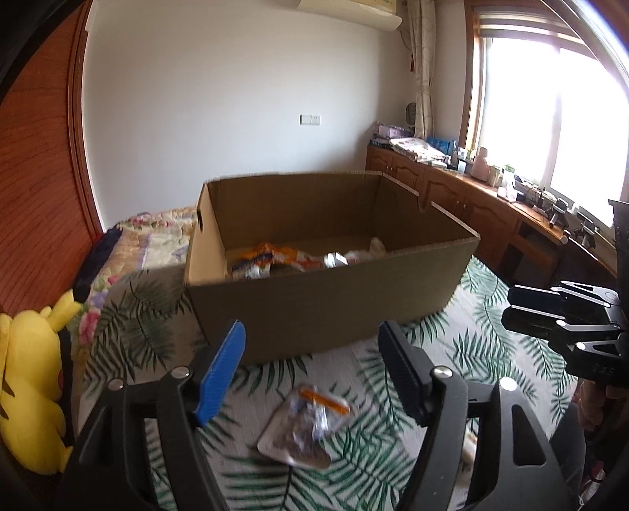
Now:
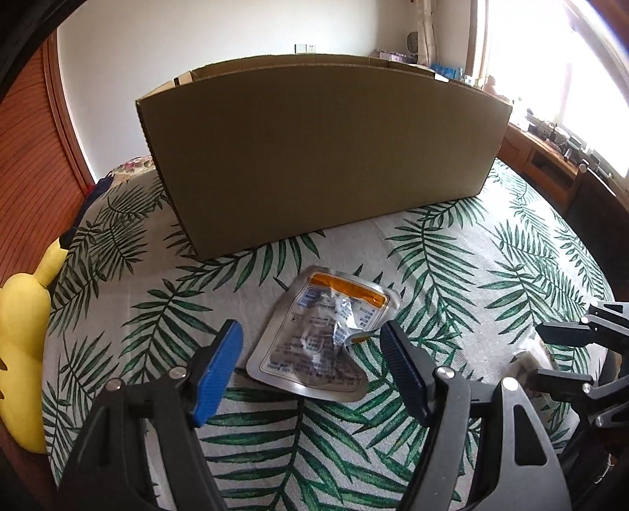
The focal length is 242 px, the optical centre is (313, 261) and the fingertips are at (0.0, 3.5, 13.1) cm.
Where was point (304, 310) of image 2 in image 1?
[295, 415]
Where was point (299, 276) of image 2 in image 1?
[293, 390]
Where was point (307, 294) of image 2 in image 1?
[297, 403]
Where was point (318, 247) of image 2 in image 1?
[307, 368]
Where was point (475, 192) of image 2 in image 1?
[441, 307]
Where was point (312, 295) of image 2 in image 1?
[301, 405]
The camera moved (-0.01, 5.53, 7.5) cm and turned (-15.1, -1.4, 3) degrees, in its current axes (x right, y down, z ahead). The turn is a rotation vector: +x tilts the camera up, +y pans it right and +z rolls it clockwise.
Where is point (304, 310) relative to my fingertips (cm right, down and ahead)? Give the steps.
In image 1: (295, 415)
Lens distortion: too large to triangulate
Estimated depth ≈ 13.0 cm
Right of the camera = (x - centre x) × depth / focal length = (304 - 313) × 13.0 / 242 = -0.5 cm
Down from the camera = (y - centre y) × depth / focal length = (310 - 261) × 13.0 / 242 = 2.6 cm
Offset = (right, down, depth) - fingertips = (-0.5, 2.6, 13.0) - (0.0, 3.5, 13.1) = (-0.5, -0.9, -0.1) cm
If I closed now, would that point be between the fingertips? yes
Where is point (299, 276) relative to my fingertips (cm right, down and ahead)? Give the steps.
In image 1: (293, 390)
Lens distortion: too large to triangulate
Estimated depth ≈ 15.5 cm
Right of the camera = (x - centre x) × depth / focal length = (299 - 313) × 15.5 / 242 = -0.9 cm
Down from the camera = (y - centre y) × depth / focal length = (276 - 261) × 15.5 / 242 = 1.0 cm
Offset = (right, down, depth) - fingertips = (-0.9, 1.0, 15.5) - (0.0, 3.5, 13.1) = (-0.9, -2.5, 2.4) cm
If I closed now, would that point be between the fingertips? no
